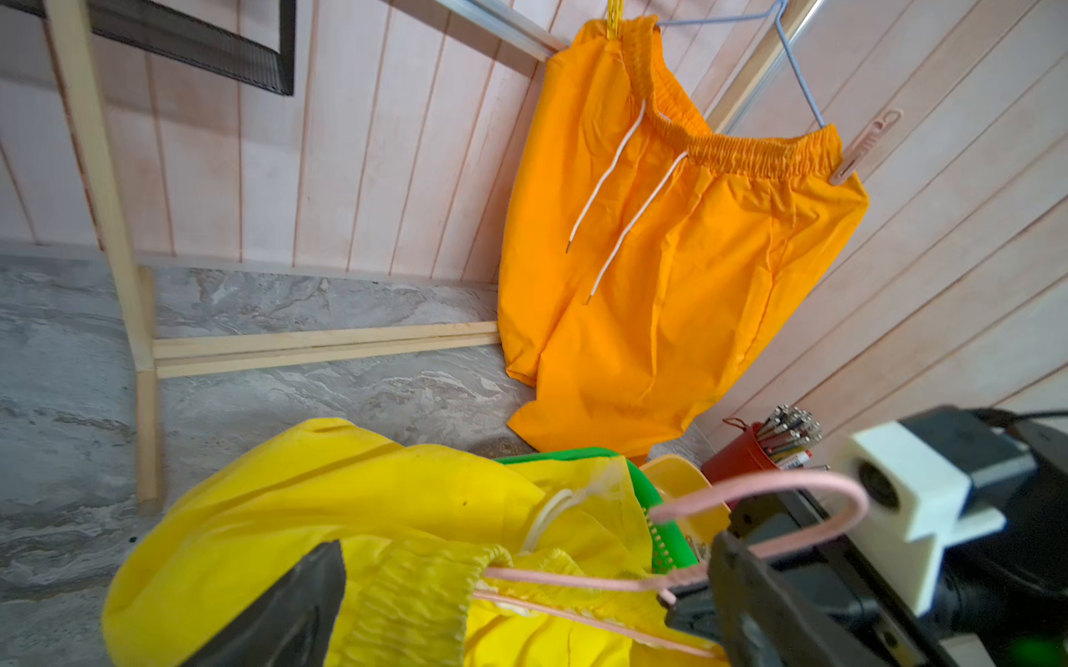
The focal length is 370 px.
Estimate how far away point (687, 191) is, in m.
0.47
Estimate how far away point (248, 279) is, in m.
0.49
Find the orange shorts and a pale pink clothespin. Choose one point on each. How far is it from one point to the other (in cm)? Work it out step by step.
Orange shorts: pixel (663, 260), depth ≈ 49.2 cm
Pale pink clothespin: pixel (866, 144), depth ≈ 36.3 cm
Difference in the image plane ≈ 16.8 cm
Depth difference = 49.2 - 36.3 = 12.9 cm
Total distance = sqrt(difference in the image plane^2 + depth difference^2) = sqrt(16.8^2 + 12.9^2) = 21.2 cm
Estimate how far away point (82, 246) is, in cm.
40.8
